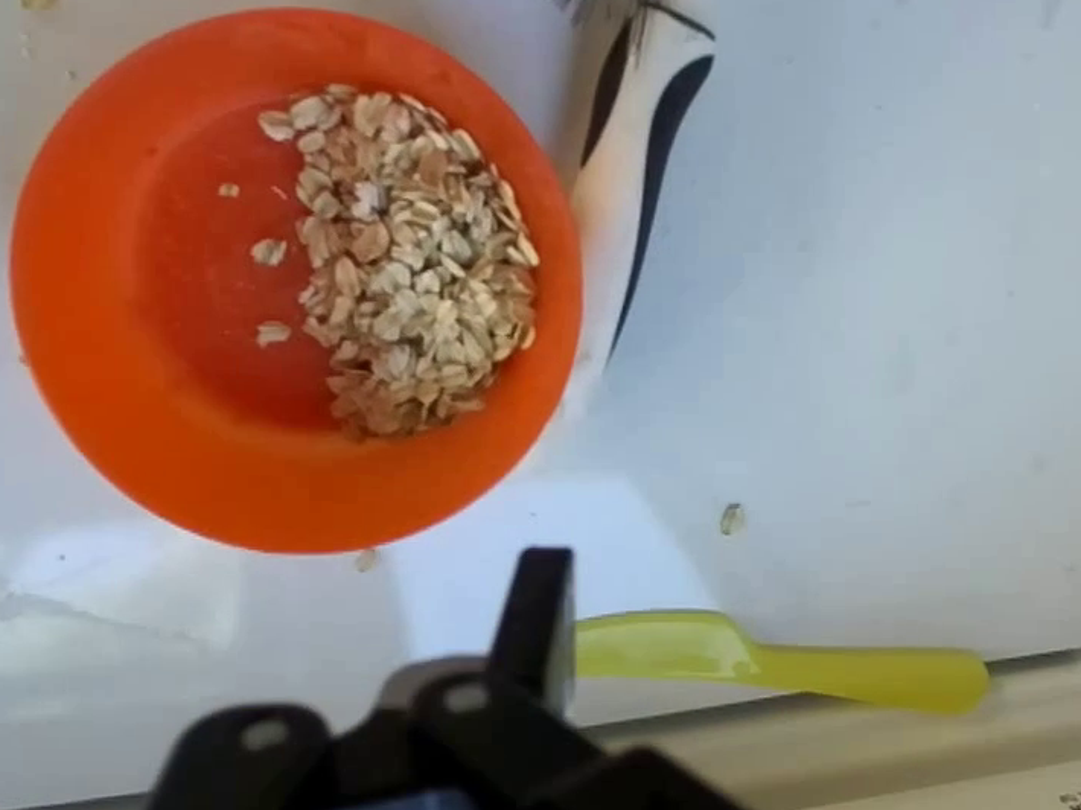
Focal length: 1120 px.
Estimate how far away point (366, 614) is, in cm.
32.4
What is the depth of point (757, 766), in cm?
38.3
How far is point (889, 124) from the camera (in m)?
0.330
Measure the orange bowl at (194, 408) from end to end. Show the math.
True size ≈ 12.0 cm
Opposite edges: (12, 280), (580, 280)
Size in the image = 580 - 12 = 568 px
